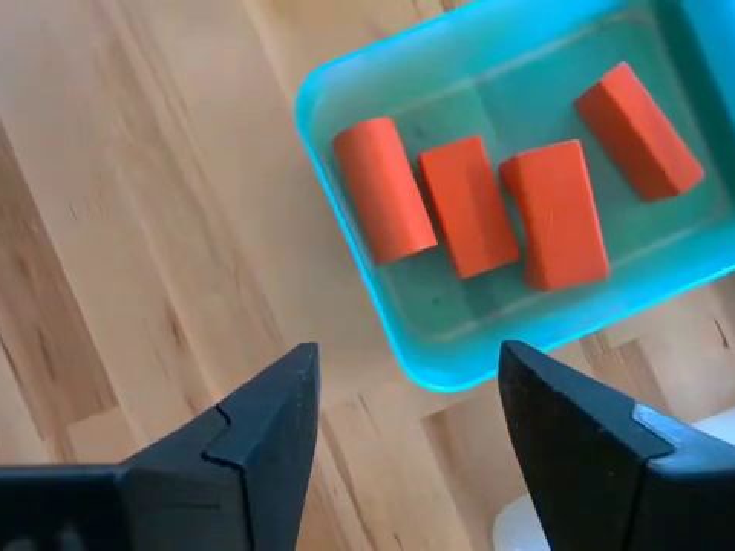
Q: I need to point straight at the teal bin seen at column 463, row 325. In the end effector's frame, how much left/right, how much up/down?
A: right: 3.6 cm, then down: 5.3 cm
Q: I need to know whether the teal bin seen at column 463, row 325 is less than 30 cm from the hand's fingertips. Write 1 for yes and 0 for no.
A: 1
